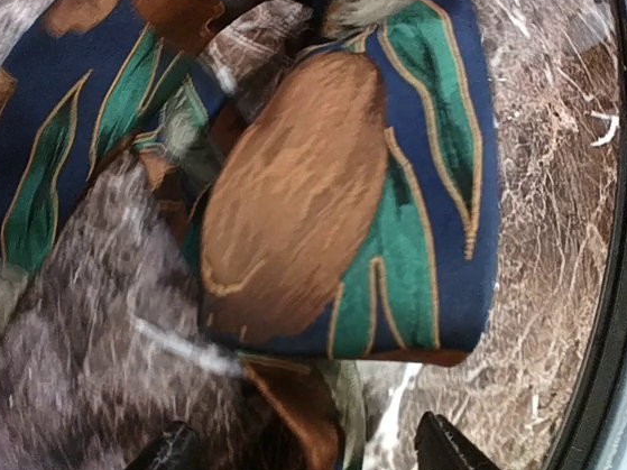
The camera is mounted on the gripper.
depth of pixel (x=600, y=339)
I need it in mm. Roughly is fine. ~155 mm
Of pixel (x=321, y=367) and pixel (x=111, y=36), which has the smaller depth? pixel (x=111, y=36)
Camera distance of pixel (x=317, y=323)? I need it in mm. Roughly is fine. ~76 mm
How far off is pixel (x=42, y=291) from pixel (x=321, y=367)? I need it in mm. Roughly is fine. ~81 mm
depth of pixel (x=42, y=291)
I need it in mm. Roughly is fine. ~87 mm
